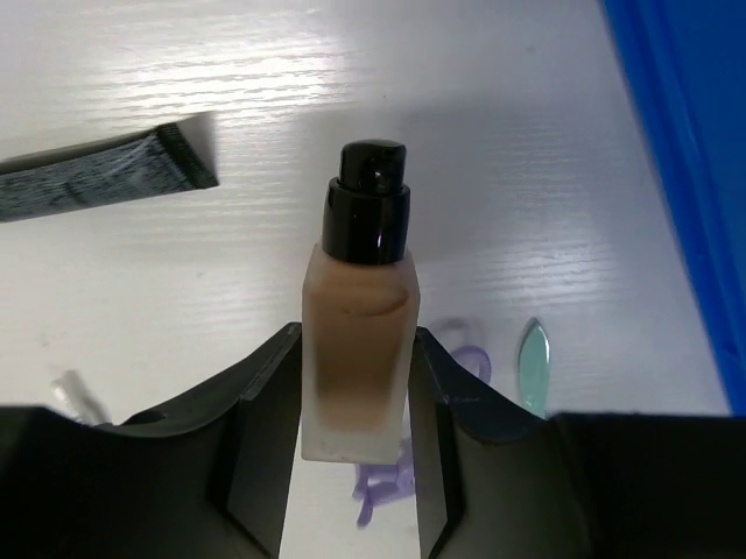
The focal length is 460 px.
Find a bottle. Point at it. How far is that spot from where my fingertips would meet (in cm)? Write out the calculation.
Where the fingertips would meet: pixel (354, 335), depth ≈ 14.9 cm
Bottle: pixel (361, 290), depth ≈ 12.1 cm
Ahead = object depth - fingertip depth = 12.1 - 14.9 = -2.8 cm
Right of the fingertips ≈ 0.3 cm
Down from the fingertips ≈ -1.5 cm
Total distance = sqrt(ahead^2 + right^2 + down^2) = sqrt((-2.8)^2 + 0.3^2 + (-1.5)^2) = 3.2 cm
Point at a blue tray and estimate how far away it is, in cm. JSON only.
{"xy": [682, 47], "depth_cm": 13.1}
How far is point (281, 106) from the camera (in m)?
0.14
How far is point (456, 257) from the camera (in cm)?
16.8
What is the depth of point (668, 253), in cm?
16.7
